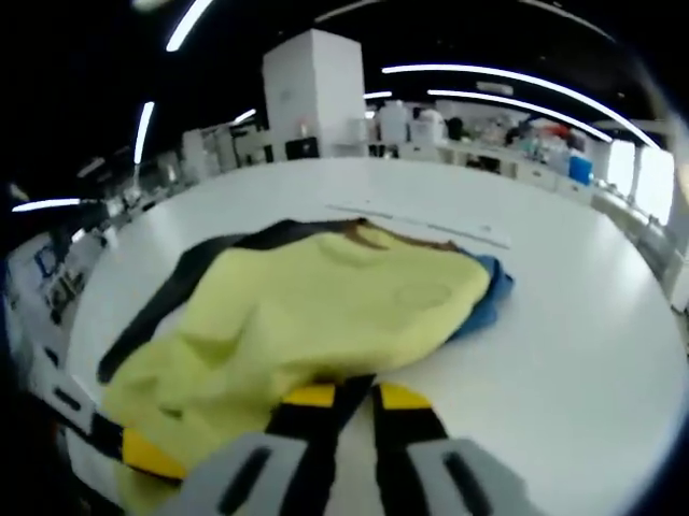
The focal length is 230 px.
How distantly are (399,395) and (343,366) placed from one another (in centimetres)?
3.0

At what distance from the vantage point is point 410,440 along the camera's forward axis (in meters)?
0.061

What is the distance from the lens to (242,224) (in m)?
0.365

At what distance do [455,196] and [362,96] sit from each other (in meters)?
3.269

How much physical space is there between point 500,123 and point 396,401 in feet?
21.515

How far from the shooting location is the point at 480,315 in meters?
0.136

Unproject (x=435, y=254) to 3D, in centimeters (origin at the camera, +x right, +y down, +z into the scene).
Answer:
(6.7, -1.9, 17.4)

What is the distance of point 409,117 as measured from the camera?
185.7 centimetres

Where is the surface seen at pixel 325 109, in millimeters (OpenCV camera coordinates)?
(-323, -2036, 2145)

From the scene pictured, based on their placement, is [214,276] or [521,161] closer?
[214,276]

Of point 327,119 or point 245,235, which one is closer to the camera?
point 245,235

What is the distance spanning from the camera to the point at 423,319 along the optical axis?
0.110 metres

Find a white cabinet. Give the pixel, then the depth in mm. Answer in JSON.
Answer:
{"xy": [312, 92], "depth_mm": 1976}

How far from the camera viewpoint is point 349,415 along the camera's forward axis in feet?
0.338

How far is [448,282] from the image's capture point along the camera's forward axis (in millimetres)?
135

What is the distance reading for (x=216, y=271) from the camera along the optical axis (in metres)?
0.195

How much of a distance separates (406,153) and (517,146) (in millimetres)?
4110
